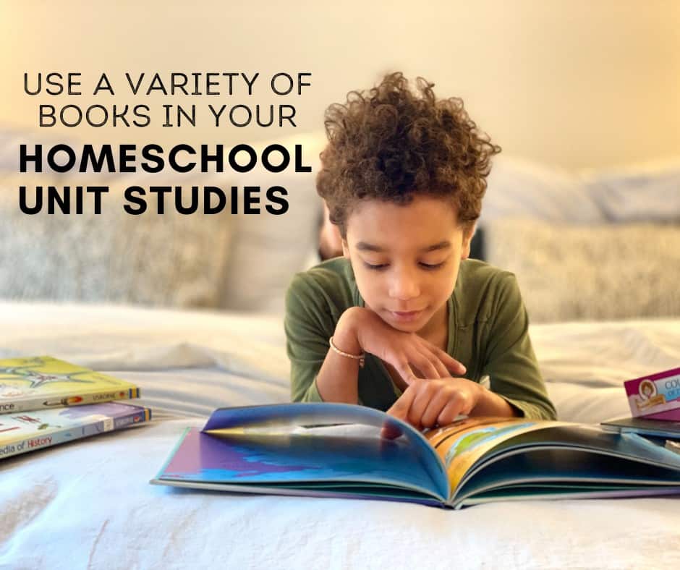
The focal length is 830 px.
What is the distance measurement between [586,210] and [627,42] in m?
0.59

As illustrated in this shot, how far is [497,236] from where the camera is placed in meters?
1.66

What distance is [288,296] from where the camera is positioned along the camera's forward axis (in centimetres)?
90

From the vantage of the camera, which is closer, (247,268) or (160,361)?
(160,361)

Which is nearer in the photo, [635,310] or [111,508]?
[111,508]

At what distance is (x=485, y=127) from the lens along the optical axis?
213cm

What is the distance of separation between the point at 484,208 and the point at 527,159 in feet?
1.41

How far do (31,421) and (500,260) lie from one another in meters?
1.03

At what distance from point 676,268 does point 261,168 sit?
912 millimetres

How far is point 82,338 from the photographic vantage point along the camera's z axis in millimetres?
1289

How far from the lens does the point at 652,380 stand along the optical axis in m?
0.78

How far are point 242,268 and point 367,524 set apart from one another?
1.26m

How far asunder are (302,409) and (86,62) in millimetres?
1576

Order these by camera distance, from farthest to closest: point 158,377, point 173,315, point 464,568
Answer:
1. point 173,315
2. point 158,377
3. point 464,568

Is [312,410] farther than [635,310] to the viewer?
No

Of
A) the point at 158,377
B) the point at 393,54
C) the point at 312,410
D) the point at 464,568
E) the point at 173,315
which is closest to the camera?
the point at 464,568

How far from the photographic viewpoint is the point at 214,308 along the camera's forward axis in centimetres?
180

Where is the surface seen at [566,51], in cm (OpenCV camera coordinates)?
(60, -61, 218)

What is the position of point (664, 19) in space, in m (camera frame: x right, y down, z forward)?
(0.88, -0.72, 2.25)

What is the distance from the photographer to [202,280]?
1.77m

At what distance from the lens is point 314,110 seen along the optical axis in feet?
5.02

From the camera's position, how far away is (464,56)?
2.04 metres

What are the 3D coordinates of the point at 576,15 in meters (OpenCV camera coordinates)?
(0.63, -0.72, 2.21)
